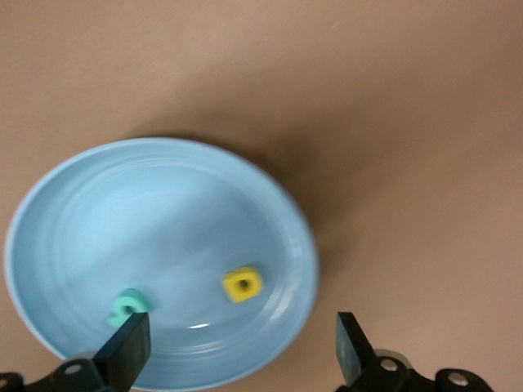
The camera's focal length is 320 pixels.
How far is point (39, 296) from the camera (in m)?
0.210
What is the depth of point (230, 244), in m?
0.224
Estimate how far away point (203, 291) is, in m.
0.236
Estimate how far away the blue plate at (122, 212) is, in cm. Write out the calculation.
True span ~ 19.4 cm
Edge pixels: (21, 204), (306, 320)
Span in the image = sqrt((306 - 21)**2 + (320 - 204)**2) = 308 px
Distance = focal length * true span / span in the image = 320 * 19.4 / 308 = 20.2 cm
